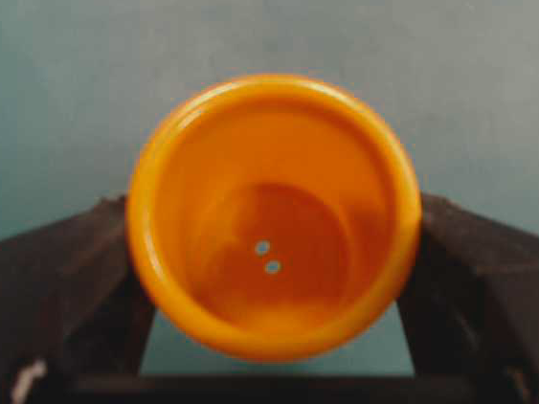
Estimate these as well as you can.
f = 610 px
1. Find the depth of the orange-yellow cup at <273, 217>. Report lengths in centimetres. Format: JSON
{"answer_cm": 15.6}
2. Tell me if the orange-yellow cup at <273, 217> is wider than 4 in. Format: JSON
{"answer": false}
